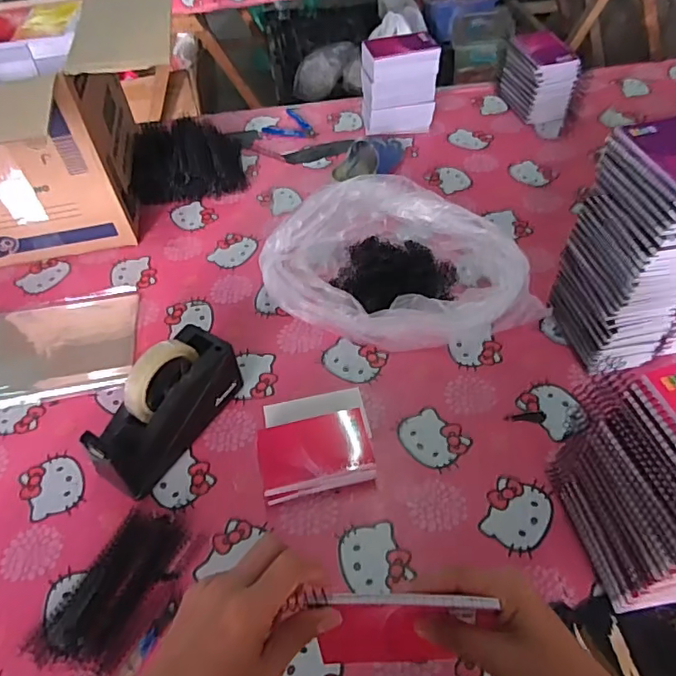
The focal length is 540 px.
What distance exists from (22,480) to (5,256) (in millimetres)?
450

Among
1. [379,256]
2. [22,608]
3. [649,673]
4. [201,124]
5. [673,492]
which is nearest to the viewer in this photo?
[673,492]

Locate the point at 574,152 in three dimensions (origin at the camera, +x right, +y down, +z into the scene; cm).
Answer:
(46.8, -36.8, 107.6)

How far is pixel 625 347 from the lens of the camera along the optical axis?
0.71 metres

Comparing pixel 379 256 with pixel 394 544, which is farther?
pixel 379 256

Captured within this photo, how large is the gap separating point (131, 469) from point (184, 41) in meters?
2.40

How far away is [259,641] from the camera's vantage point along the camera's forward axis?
337 millimetres

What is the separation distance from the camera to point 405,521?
2.071ft

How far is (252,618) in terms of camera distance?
0.34 meters

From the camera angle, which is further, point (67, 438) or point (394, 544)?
point (67, 438)

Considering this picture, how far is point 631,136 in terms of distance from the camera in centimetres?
59.5

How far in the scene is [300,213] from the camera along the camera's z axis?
0.86 metres

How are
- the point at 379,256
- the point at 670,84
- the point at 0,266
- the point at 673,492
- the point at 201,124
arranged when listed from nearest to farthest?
the point at 673,492
the point at 379,256
the point at 0,266
the point at 201,124
the point at 670,84

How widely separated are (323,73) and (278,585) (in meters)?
2.52

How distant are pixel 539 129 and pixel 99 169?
2.913 ft

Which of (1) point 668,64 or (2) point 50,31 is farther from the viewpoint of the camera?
(1) point 668,64

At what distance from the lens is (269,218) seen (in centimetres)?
100.7

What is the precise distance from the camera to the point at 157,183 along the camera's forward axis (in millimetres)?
1057

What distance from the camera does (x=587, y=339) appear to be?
28.86 inches

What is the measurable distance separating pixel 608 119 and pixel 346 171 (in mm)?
581

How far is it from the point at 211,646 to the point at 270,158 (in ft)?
3.26

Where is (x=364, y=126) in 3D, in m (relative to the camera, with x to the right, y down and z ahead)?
(0.058, -0.467, 1.202)

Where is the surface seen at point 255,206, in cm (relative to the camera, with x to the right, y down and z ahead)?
(-15.8, -25.1, 103.8)
